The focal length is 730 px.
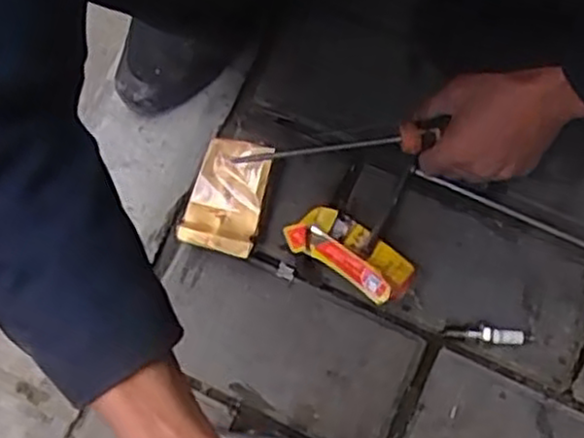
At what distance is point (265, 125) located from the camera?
70.7 centimetres

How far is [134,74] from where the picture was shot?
675 mm

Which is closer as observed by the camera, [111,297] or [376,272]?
[111,297]

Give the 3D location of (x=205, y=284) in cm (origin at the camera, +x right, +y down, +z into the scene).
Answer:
(-7.7, 5.8, 65.8)

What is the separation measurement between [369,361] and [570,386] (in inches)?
6.85

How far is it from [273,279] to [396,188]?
0.453 ft

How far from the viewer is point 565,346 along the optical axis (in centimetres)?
62.7

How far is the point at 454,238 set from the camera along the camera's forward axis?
651 millimetres

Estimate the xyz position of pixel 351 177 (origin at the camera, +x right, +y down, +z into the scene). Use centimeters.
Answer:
(5.5, -3.9, 68.1)

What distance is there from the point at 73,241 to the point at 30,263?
0.86 inches

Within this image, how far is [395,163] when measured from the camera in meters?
0.670

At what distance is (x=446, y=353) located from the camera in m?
0.631

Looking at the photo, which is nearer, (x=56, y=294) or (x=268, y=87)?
(x=56, y=294)

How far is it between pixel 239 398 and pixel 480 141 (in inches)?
11.73

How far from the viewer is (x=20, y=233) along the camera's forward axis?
1.134 feet

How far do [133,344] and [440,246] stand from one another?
368 millimetres

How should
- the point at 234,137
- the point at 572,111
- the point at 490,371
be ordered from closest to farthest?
the point at 572,111 < the point at 490,371 < the point at 234,137

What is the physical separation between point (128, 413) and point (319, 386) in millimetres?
314

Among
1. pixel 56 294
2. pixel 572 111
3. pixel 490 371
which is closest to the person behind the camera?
pixel 56 294

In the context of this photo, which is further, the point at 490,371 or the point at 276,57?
the point at 276,57

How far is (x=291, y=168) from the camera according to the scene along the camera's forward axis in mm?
681

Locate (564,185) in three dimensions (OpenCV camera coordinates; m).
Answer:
(0.246, -0.030, 0.656)

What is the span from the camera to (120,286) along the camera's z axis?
35.6 centimetres
